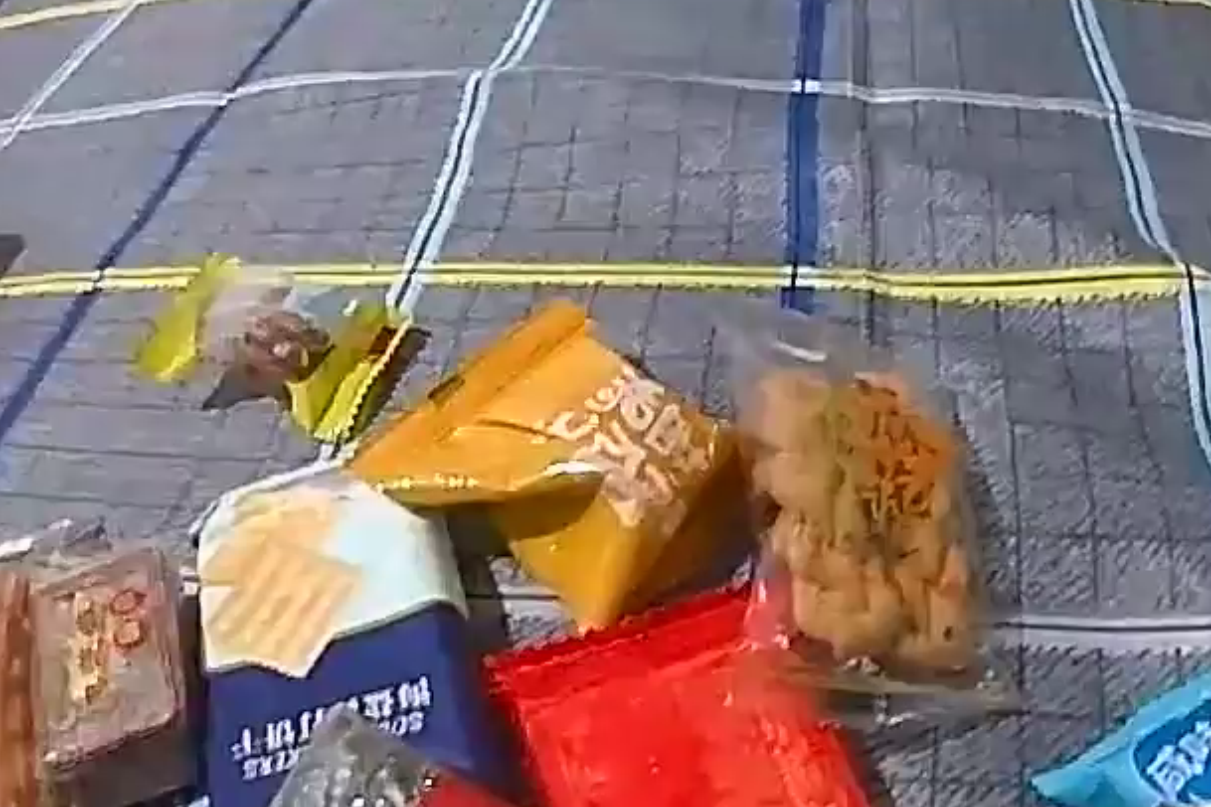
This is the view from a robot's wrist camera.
Quick check: is the small yellow packet at (585, 458) too wide for fingers that open to 0.8 inches? (Y/N)
Y
how far and which way, in camera directions (left/right, up/down, forward/back), is the small blue snack packet at (1182, 782) from the small yellow packet at (585, 458)? I need it in inches. Positive means right and down and forward.
4.0, 2.2, -1.6
